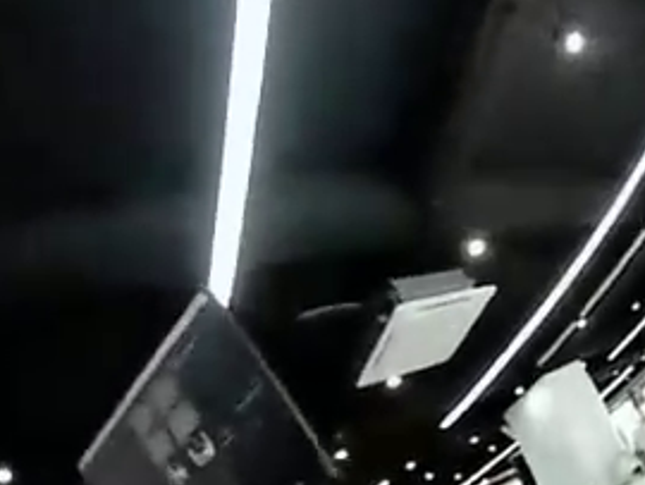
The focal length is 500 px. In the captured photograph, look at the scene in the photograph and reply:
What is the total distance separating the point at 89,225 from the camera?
7.250ft

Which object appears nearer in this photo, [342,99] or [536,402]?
[342,99]

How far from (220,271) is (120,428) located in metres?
1.40

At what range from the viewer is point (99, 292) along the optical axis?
2461 mm

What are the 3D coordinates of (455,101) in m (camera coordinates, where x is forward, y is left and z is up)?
(2.673, -0.765, 0.800)

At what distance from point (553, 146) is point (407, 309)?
62.38 inches

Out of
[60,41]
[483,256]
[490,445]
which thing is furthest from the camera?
[490,445]

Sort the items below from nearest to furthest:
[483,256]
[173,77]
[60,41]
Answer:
[60,41], [173,77], [483,256]

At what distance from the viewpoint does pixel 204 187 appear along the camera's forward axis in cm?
239.1

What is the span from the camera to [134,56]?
1.85 metres

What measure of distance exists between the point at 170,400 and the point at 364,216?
2.25 m

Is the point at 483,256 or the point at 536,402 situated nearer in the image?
the point at 483,256

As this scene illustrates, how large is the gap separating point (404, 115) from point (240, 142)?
1121 mm

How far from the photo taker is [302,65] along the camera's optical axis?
7.200 ft

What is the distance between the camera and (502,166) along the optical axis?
317.2cm

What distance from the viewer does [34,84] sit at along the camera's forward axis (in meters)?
1.70

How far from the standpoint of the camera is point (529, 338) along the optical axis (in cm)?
488.8

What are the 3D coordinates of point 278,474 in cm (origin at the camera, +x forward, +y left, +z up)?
(68.0, 5.5, -33.6)

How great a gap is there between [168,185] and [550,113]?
2440 mm

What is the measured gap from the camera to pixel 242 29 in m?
1.55

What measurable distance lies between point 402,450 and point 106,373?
3.50m

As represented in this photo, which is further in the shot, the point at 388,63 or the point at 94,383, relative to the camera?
the point at 94,383

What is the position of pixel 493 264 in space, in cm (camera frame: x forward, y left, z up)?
(384.4, -136.0, -9.6)
